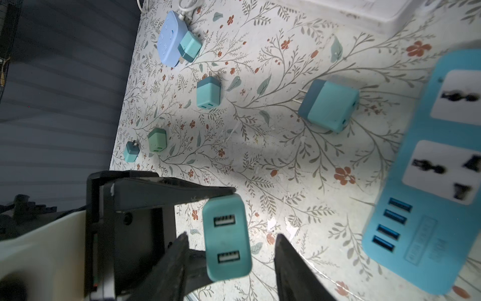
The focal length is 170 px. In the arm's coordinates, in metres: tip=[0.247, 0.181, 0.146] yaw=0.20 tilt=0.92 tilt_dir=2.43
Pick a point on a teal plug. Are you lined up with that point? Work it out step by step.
Teal plug: pixel (226, 233)
Where the gripper would land, going straight down: (229, 243)
Gap right in the picture: about -0.001 m
Gap up in the picture: about 0.004 m
Picture right, in the arm's axes = (cos(yaw), sin(yaw)) = (cos(0.20), sin(0.20)) = (0.980, 0.199)
Picture up, in the arm's axes = (-sin(yaw), cos(yaw)) = (-0.199, 0.980)
Move = gap right * picture right + gap up * picture up = -0.001 * (0.980, 0.199) + 0.004 * (-0.199, 0.980) = (-0.002, 0.004) m
New position = tip + move = (0.247, 0.181) + (-0.002, 0.004) = (0.245, 0.185) m
Distance to move = sqrt((-0.002)^2 + 0.004^2) = 0.004 m
Lined up (within 0.02 m)? 0.004 < 0.02, so yes
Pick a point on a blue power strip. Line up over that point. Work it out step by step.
Blue power strip: pixel (421, 231)
Where the gripper would land, going straight down: (229, 243)
Gap right in the picture: about 0.092 m
Gap up in the picture: about -0.001 m
Picture right, in the arm's axes = (cos(yaw), sin(yaw)) = (cos(0.20), sin(0.20)) = (0.980, 0.199)
Picture up, in the arm's axes = (-sin(yaw), cos(yaw)) = (-0.199, 0.980)
Move = gap right * picture right + gap up * picture up = 0.092 * (0.980, 0.199) + (-0.001) * (-0.199, 0.980) = (0.090, 0.017) m
New position = tip + move = (0.247, 0.181) + (0.090, 0.017) = (0.337, 0.198) m
Distance to move = sqrt(0.090^2 + 0.017^2) = 0.092 m
Lined up already (within 0.02 m)? 0.092 >= 0.02, so no
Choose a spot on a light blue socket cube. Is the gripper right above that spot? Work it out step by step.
Light blue socket cube: pixel (209, 85)
Where the gripper would land, going straight down: (229, 243)
Gap right in the picture: about -0.131 m
Gap up in the picture: about 0.191 m
Picture right, in the arm's axes = (cos(yaw), sin(yaw)) = (cos(0.20), sin(0.20)) = (0.980, 0.199)
Picture up, in the arm's axes = (-sin(yaw), cos(yaw)) = (-0.199, 0.980)
Move = gap right * picture right + gap up * picture up = -0.131 * (0.980, 0.199) + 0.191 * (-0.199, 0.980) = (-0.166, 0.161) m
New position = tip + move = (0.247, 0.181) + (-0.166, 0.161) = (0.081, 0.342) m
Distance to move = sqrt((-0.166)^2 + 0.161^2) = 0.231 m
Lined up (within 0.02 m)? 0.231 >= 0.02, so no
